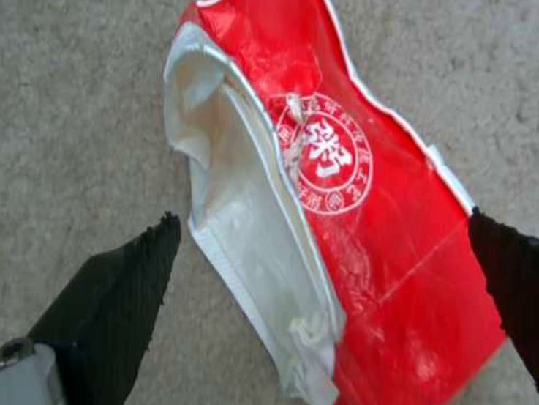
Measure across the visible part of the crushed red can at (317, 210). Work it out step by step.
Actual size ≈ 9.4 cm
Edges: (217, 270), (427, 145)
Apparent size = √((427 - 217)² + (270 - 145)²) = 244 px
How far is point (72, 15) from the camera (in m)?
0.153
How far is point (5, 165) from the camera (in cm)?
13.8
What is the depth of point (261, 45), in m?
0.135
